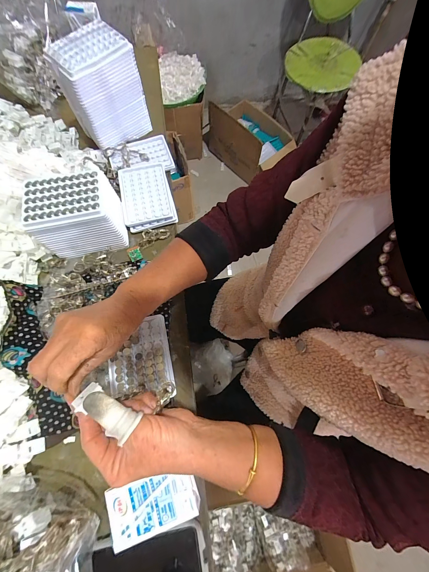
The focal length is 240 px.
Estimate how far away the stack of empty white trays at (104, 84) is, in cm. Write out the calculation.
Opposite edges: (78, 28), (134, 140)
Real span ≈ 25.2 cm
Apparent span = √((134 - 78)² + (140 - 28)²) = 125 px
Distance = focal length · real span / apparent span = 240 · 25.2 / 125 = 48.4 cm
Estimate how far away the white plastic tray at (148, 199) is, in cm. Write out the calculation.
Opposite edges: (139, 166), (154, 228)
Real span ≈ 13.0 cm
Apparent span = √((154 - 139)² + (228 - 166)²) = 64 px
Distance = focal length · real span / apparent span = 240 · 13.0 / 64 = 48.8 cm
